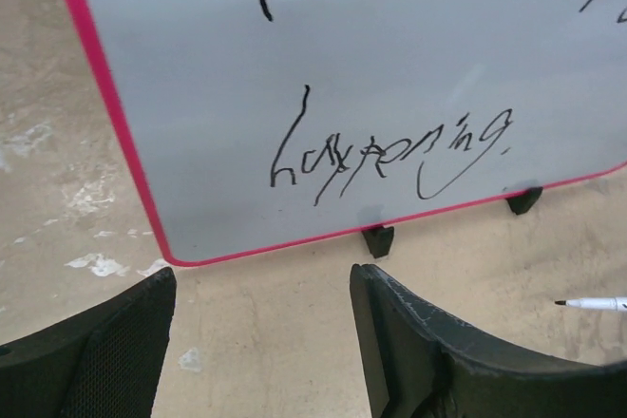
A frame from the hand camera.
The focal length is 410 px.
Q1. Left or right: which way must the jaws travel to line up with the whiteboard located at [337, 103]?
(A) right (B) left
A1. A

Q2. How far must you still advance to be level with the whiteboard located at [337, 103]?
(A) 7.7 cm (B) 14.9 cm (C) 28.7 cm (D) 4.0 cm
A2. A

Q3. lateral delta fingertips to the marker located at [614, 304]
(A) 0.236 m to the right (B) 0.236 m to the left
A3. A

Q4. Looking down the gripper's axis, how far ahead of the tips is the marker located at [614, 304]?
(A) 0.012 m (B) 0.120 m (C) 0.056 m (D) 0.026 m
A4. C

